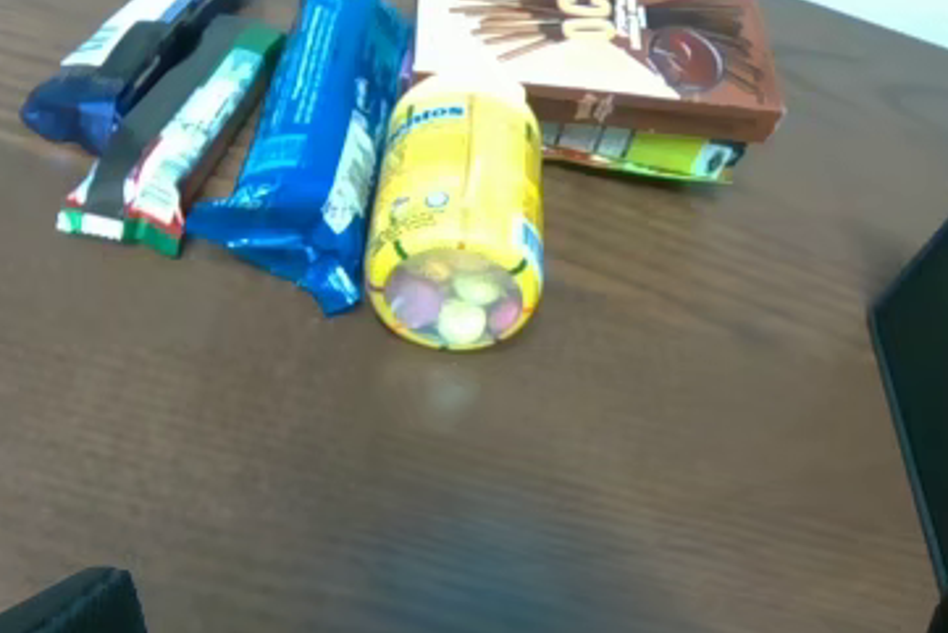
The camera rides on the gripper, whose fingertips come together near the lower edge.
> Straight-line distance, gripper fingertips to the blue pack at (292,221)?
The fingertips are 19.1 cm from the blue pack at (292,221).
